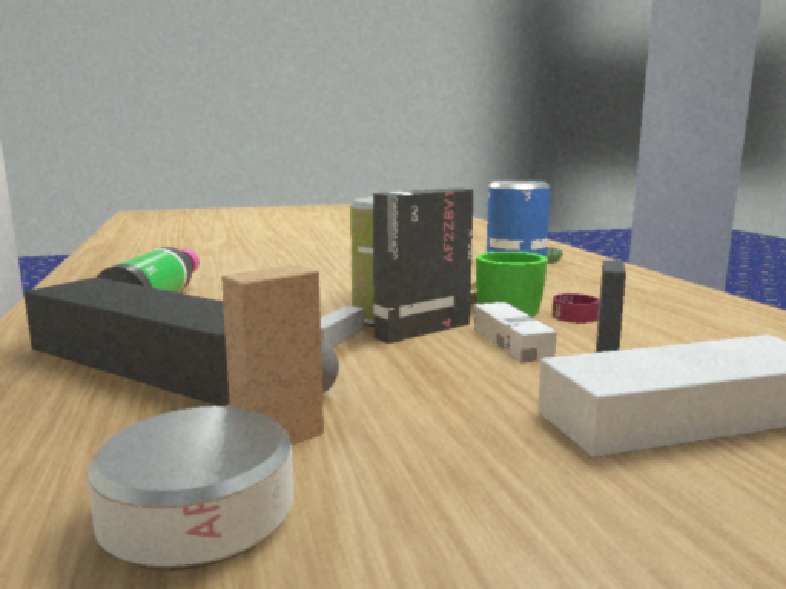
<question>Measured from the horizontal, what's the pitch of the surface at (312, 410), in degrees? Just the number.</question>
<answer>90</answer>
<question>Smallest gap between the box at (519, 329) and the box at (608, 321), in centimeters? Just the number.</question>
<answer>3</answer>
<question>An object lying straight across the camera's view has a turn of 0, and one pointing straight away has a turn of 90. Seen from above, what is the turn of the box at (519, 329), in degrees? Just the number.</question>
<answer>74</answer>
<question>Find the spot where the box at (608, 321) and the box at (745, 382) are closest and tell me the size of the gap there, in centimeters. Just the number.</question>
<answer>3</answer>
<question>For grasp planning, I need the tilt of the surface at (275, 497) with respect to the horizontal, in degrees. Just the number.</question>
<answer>90</answer>
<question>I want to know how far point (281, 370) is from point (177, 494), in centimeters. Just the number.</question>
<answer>10</answer>
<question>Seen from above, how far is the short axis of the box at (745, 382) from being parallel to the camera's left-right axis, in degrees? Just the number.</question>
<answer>74</answer>
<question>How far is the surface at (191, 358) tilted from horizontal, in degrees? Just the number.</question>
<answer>90</answer>
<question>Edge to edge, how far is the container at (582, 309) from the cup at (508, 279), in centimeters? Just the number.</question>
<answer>1</answer>
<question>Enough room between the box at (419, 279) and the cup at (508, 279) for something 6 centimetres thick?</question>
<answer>No</answer>
